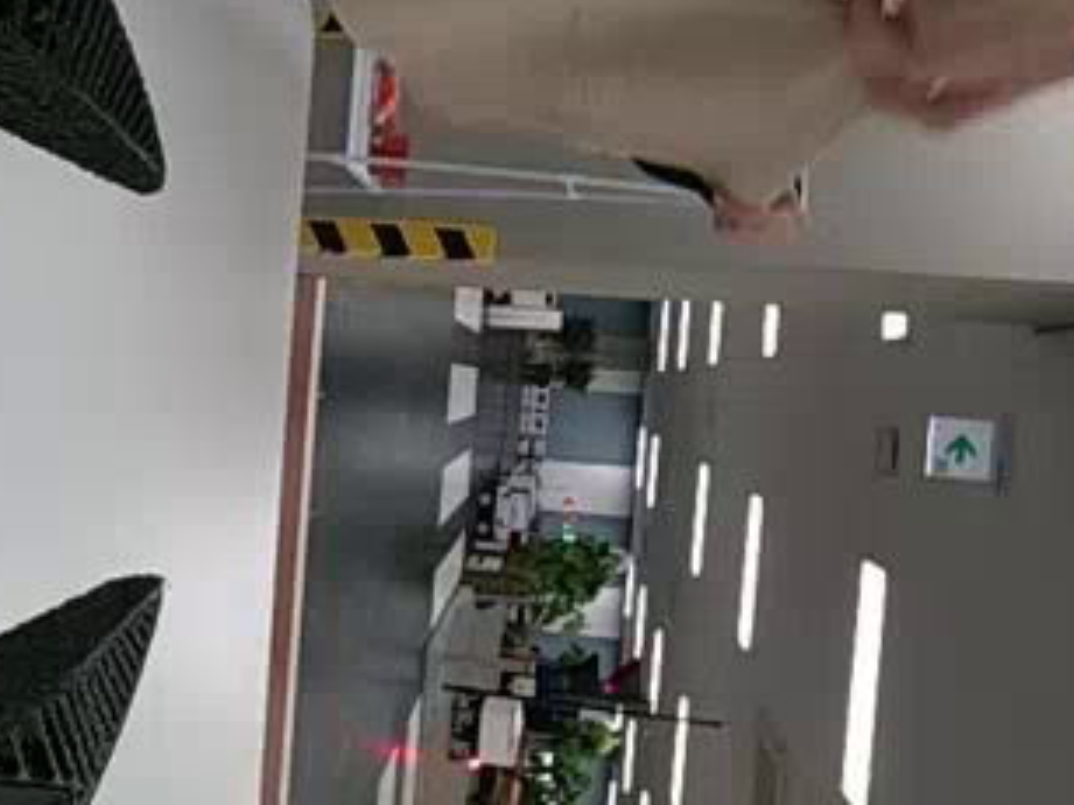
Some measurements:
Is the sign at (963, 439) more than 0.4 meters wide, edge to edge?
No.
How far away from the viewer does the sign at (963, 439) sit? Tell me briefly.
The depth is 2.9 meters.
